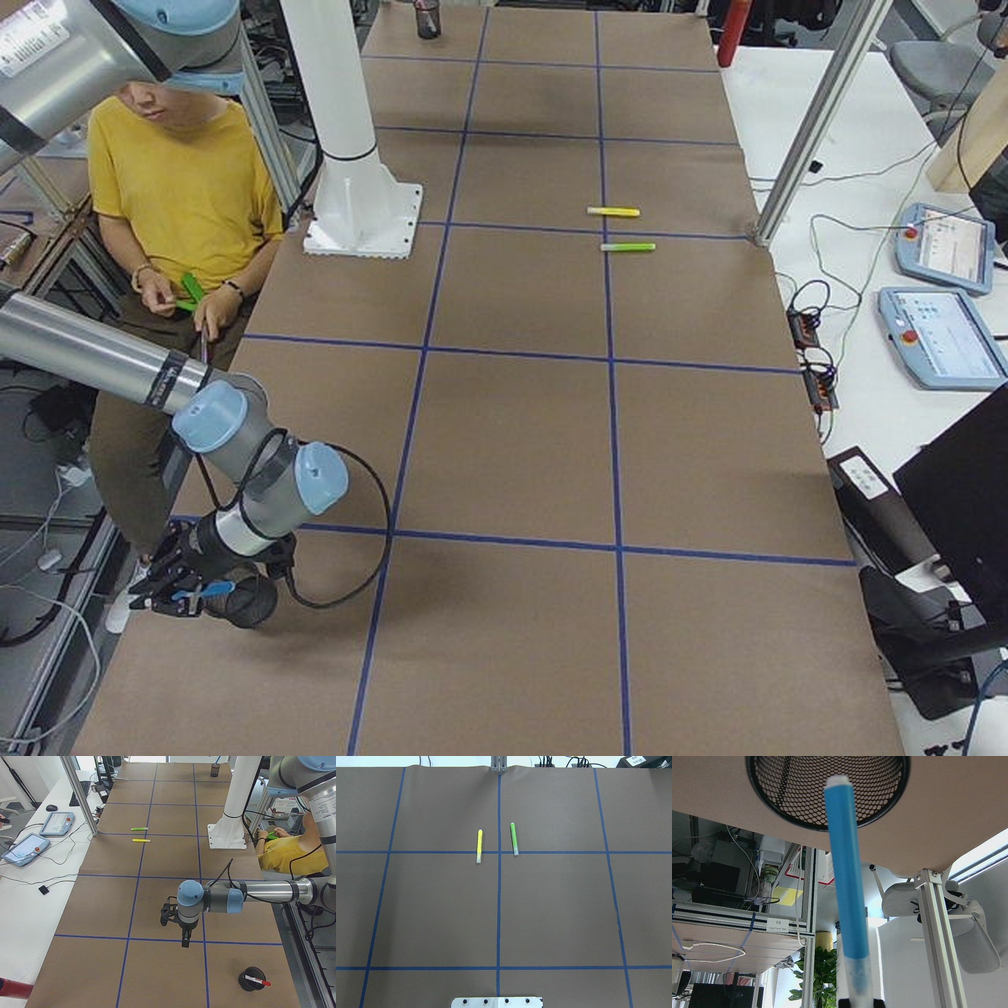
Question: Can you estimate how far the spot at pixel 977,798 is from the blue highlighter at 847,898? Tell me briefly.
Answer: approx 25.2 cm

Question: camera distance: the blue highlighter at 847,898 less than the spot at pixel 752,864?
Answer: Yes.

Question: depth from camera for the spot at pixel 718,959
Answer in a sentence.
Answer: It's roughly 133.5 cm from the lens.

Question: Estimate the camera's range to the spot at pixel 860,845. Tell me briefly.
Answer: Roughly 36.0 cm from the viewpoint.

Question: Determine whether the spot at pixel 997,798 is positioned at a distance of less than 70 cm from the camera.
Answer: Yes.

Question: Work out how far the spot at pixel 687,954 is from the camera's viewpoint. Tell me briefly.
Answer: 123.2 cm.

